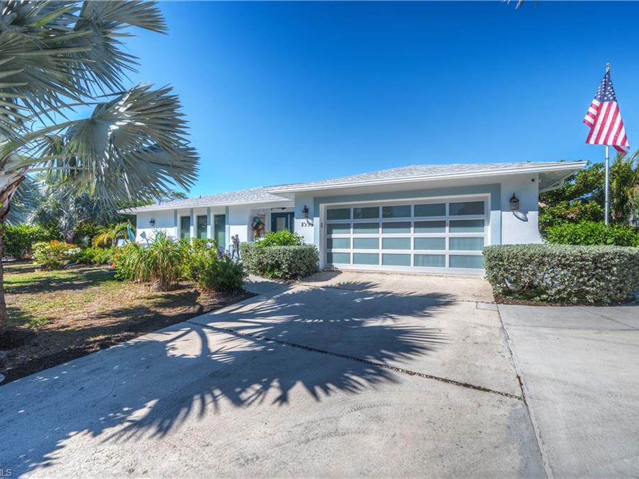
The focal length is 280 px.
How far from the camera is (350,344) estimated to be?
11.7 feet

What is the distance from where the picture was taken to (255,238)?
13.0 m

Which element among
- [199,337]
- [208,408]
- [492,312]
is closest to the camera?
[208,408]

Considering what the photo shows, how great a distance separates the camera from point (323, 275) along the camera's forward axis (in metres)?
9.04

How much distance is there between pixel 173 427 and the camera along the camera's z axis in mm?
2080

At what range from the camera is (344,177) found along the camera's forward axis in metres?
10.4

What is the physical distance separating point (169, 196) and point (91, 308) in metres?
2.80

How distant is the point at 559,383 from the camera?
2569mm

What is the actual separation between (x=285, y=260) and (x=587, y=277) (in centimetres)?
660

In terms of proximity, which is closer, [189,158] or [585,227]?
[189,158]

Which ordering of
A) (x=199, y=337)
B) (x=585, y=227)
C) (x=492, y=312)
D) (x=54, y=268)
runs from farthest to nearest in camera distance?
(x=54, y=268), (x=585, y=227), (x=492, y=312), (x=199, y=337)

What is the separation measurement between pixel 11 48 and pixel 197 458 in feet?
14.9

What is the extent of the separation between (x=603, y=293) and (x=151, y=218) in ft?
60.4

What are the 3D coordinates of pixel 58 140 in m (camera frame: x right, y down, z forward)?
(-4.41, -1.68, 4.86)

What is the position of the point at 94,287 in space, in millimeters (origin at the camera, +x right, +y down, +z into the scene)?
(-6097, 1284, 7796)

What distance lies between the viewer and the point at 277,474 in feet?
5.44

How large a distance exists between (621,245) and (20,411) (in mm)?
10306

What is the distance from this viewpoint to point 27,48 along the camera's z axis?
3.31 meters

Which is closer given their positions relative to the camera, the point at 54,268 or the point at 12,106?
the point at 12,106

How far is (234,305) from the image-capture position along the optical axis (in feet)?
19.0

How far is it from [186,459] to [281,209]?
1127 centimetres

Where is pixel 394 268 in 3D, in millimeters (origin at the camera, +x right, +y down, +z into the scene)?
(2369, 920, 8985)
